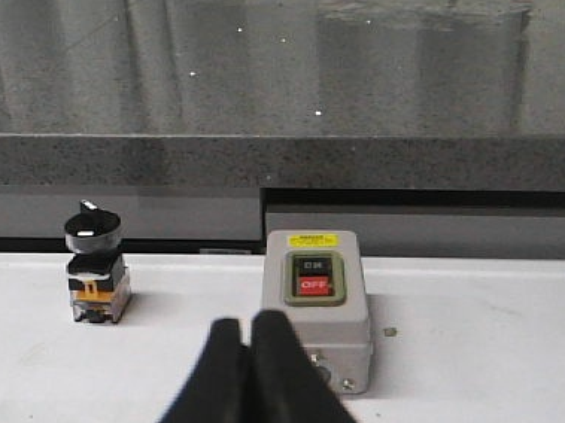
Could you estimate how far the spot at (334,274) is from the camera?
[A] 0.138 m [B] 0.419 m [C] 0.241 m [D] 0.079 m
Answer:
[B] 0.419 m
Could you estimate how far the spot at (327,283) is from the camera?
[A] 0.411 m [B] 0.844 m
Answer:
[A] 0.411 m
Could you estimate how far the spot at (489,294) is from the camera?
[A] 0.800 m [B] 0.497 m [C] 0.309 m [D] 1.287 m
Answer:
[B] 0.497 m
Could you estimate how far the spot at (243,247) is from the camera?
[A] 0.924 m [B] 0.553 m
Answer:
[B] 0.553 m
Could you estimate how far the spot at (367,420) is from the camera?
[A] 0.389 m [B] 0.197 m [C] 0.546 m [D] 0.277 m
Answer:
[A] 0.389 m
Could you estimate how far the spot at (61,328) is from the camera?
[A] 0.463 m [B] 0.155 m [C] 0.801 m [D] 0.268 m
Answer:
[A] 0.463 m
